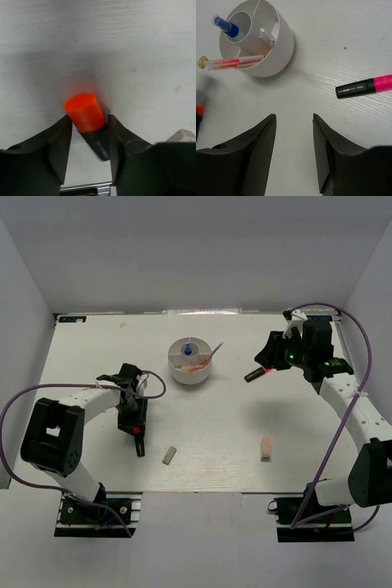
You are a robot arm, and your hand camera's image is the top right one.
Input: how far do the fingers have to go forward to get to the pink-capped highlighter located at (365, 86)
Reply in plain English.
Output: In the pointing direction, the distance still to close between the jaws and the pink-capped highlighter located at (365, 86) is 12.8 centimeters.
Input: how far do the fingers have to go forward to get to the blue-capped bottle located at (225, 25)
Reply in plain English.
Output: In the pointing direction, the distance still to close between the jaws and the blue-capped bottle located at (225, 25) is 18.2 centimeters.
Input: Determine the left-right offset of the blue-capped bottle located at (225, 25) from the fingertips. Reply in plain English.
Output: The left-right offset of the blue-capped bottle located at (225, 25) with respect to the end effector is 12.2 centimeters to the left.
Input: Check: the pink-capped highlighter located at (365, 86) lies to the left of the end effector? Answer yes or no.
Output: no
